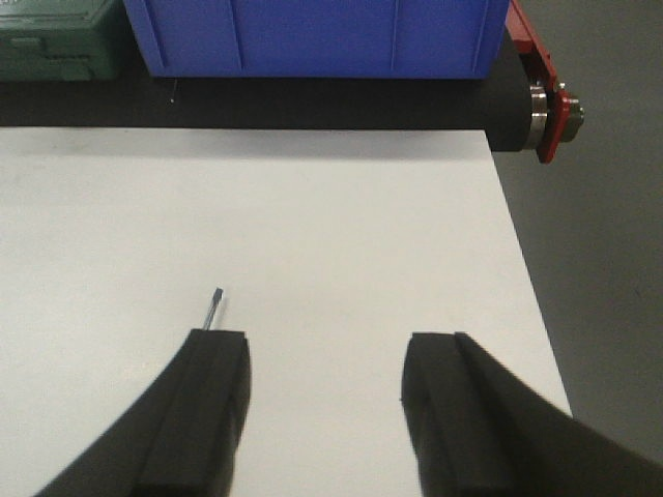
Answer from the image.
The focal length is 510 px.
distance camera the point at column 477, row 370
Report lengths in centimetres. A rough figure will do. 10 centimetres
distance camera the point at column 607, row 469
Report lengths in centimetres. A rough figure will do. 7 centimetres
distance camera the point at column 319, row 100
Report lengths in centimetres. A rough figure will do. 66 centimetres
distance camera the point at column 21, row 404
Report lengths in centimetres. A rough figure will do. 40 centimetres
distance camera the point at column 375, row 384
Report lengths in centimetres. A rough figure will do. 41 centimetres
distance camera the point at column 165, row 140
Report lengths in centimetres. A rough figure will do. 65 centimetres
